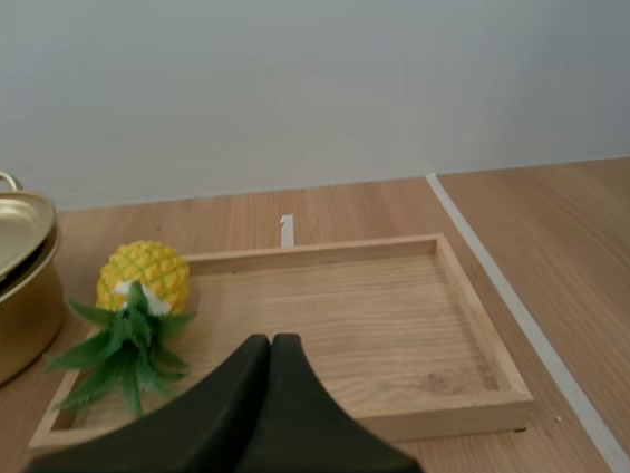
estimated 3D distance, pixel (103, 36) to the pineapple seen at (144, 279) ... 257 millimetres.
estimated 3D distance, pixel (418, 456) to pixel (249, 200) ... 322 millimetres.
estimated 3D distance, pixel (457, 97) to pixel (287, 155) ... 188 millimetres.
estimated 3D distance, pixel (418, 426) to pixel (109, 314) ... 185 millimetres.
pixel (418, 456) depth ... 222 millimetres.
